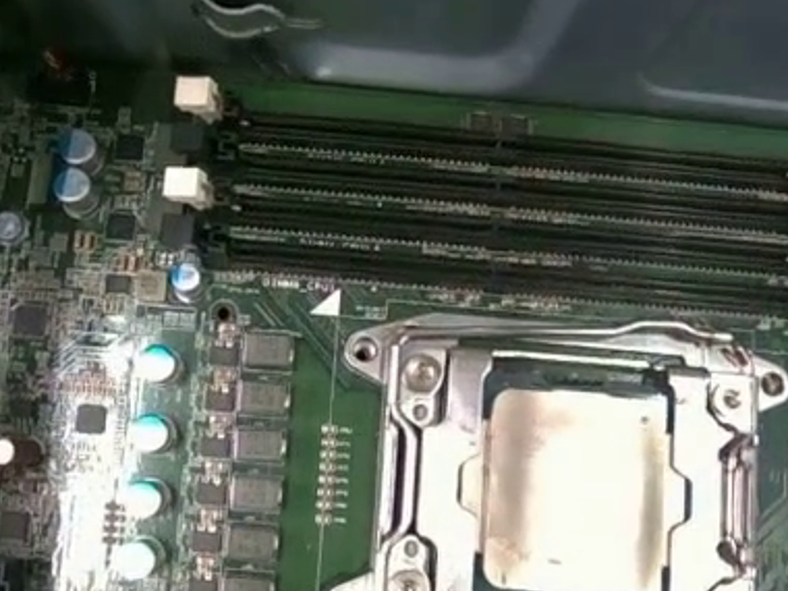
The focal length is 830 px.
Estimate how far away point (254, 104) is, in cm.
19.4
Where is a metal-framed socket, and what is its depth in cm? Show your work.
Position in the image: (403, 490)
Edges: (379, 498), (752, 510)
Apparent size = √((752 − 379)² + (510 − 498)²) = 373 px
Real size ≈ 8.3 cm
Depth = focal length × real size / apparent size = 830 × 8.3 / 373 = 18.5 cm
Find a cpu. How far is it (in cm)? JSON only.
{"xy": [577, 490], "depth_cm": 17.8}
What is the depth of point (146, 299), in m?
0.19
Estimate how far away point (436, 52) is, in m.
0.19
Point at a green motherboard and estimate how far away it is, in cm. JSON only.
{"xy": [285, 407], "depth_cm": 18.3}
